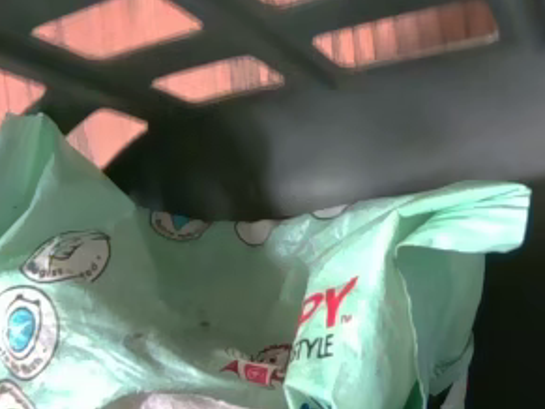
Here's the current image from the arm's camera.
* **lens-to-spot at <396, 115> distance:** 10.5 cm
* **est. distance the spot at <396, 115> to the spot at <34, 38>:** 5.7 cm
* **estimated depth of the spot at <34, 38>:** 8.9 cm
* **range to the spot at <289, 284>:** 11.2 cm
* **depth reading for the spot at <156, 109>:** 11.5 cm
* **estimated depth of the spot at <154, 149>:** 12.6 cm
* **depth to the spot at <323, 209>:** 11.4 cm
